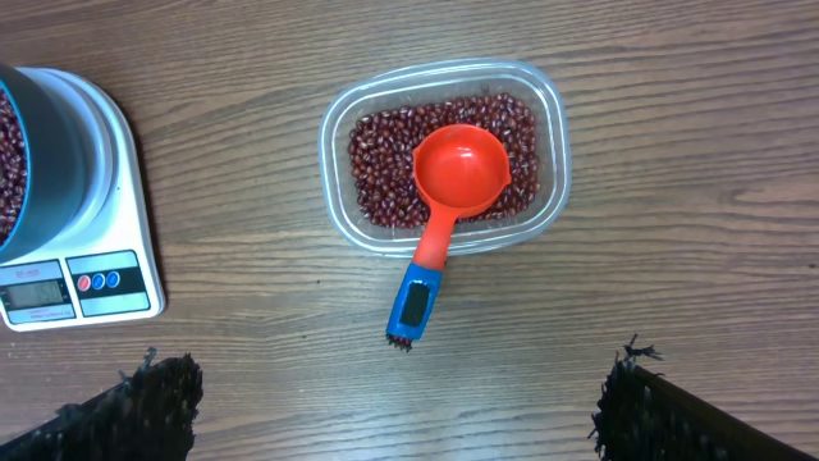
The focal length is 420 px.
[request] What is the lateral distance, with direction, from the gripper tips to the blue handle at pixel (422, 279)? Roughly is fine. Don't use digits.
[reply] one centimetre right
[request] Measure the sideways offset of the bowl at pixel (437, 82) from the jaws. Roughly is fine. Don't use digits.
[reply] two centimetres right
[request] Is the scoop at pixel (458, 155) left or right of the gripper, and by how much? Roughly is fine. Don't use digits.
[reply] four centimetres right
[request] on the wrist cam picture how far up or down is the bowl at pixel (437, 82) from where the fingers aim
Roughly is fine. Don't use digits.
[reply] five centimetres up
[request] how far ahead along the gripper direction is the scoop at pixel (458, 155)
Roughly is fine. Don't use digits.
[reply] twenty-one centimetres
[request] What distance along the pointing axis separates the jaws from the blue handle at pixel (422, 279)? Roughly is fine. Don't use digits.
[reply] fifteen centimetres
